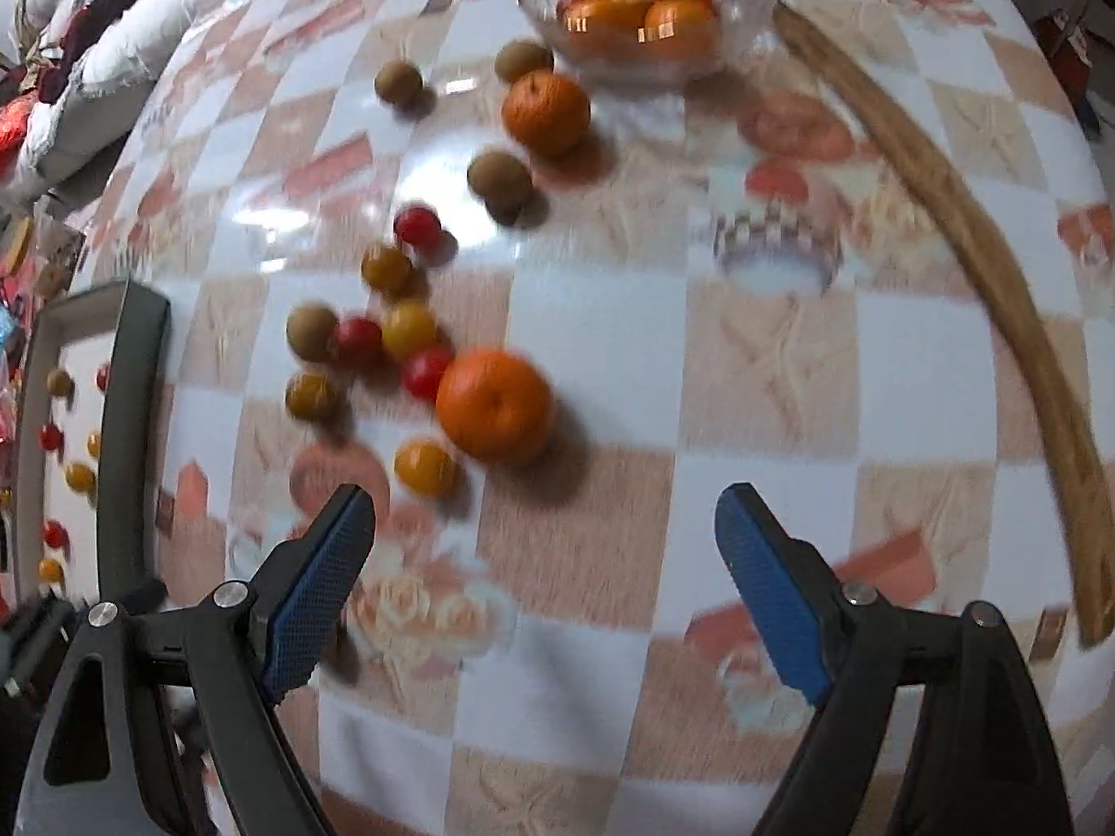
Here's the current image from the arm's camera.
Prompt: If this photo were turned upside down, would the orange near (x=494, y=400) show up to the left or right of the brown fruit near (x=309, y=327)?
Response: left

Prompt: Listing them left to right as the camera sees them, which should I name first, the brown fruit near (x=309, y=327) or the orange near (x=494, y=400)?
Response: the brown fruit

